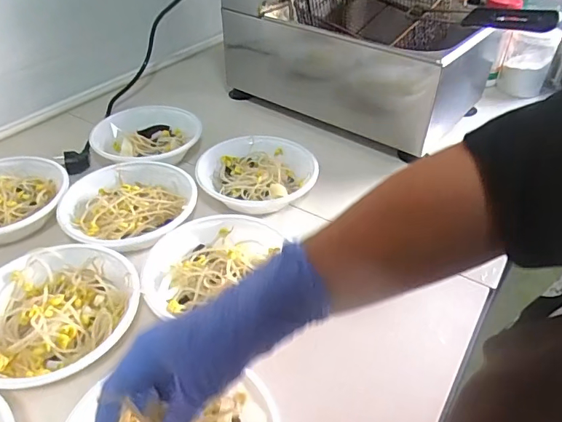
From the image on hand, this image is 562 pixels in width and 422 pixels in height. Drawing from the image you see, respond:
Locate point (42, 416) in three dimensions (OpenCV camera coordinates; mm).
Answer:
(-216, 186, 407)

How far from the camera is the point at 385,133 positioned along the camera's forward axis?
877mm

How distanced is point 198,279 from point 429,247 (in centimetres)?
28.1

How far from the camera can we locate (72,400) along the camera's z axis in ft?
1.370

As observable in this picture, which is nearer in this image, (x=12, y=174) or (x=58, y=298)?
(x=58, y=298)

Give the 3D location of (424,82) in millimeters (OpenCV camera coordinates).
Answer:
(259, -232, 811)

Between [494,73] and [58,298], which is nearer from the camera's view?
[58,298]

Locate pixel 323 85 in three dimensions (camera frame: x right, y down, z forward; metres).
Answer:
(0.090, -0.267, 0.955)

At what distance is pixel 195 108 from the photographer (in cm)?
98.2

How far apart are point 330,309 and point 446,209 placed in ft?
0.319

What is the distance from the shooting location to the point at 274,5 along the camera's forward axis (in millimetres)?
823

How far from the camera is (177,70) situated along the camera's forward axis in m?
1.063

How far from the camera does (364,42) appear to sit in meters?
0.696

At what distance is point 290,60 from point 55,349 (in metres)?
0.814

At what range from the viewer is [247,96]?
3.033ft

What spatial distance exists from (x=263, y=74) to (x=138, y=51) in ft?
1.353

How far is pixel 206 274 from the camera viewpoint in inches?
19.35

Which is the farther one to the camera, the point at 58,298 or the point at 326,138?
the point at 326,138

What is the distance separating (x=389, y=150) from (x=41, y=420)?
0.610 m

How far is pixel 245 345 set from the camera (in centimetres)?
27.5

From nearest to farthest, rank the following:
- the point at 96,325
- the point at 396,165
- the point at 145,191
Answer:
the point at 96,325 < the point at 145,191 < the point at 396,165

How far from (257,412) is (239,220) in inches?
9.51

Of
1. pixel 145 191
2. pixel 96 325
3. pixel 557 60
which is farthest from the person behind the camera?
pixel 557 60
